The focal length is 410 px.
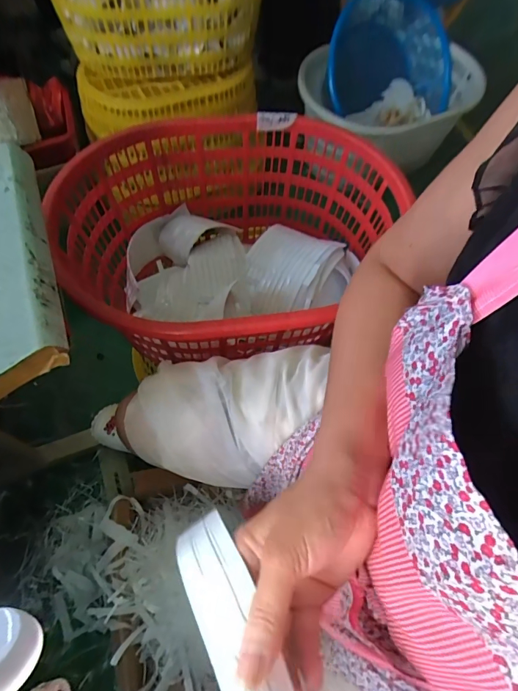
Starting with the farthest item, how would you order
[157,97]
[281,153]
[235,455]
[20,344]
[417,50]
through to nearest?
[417,50]
[157,97]
[281,153]
[235,455]
[20,344]

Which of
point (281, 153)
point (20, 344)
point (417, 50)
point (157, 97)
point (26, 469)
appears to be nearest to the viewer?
point (20, 344)

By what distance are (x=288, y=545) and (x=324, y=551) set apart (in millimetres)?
22

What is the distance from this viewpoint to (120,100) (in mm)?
1102

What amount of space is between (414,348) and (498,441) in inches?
2.96

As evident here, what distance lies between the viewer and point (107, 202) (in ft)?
2.737

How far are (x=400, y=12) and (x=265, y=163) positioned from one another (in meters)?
1.368

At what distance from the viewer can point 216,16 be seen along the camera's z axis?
1.021 m

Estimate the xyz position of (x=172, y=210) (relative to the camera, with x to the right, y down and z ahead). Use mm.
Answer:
(-200, -310, 945)

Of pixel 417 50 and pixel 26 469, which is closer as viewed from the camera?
pixel 26 469

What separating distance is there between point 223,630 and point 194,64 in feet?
4.259

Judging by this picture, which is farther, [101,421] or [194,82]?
[194,82]

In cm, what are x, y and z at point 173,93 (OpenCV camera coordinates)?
(-24.2, -71.3, 116.1)

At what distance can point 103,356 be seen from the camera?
1193mm

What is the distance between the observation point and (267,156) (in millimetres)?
882

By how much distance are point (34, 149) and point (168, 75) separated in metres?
0.460

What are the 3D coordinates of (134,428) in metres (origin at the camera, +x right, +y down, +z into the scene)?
(-0.166, 0.110, 0.548)

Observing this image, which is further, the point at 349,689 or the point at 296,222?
the point at 296,222

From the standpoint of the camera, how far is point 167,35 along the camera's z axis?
3.404 ft

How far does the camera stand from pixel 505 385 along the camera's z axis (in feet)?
0.627

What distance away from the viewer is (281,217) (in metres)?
0.996

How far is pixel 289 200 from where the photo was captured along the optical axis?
959 mm

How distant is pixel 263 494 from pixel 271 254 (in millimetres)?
507
